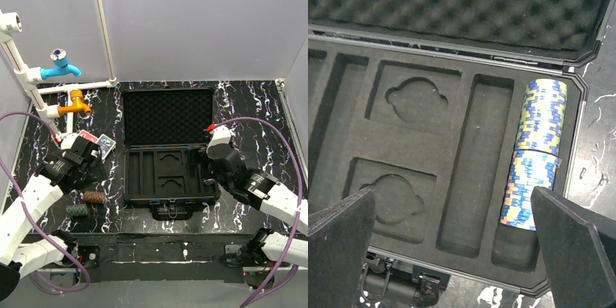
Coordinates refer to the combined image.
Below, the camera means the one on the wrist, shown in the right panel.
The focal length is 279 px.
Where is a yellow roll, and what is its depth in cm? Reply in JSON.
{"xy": [542, 115], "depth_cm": 24.5}
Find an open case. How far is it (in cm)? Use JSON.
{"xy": [351, 138], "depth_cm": 28.3}
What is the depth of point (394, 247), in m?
0.261
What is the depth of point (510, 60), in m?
0.272
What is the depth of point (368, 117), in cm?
29.1
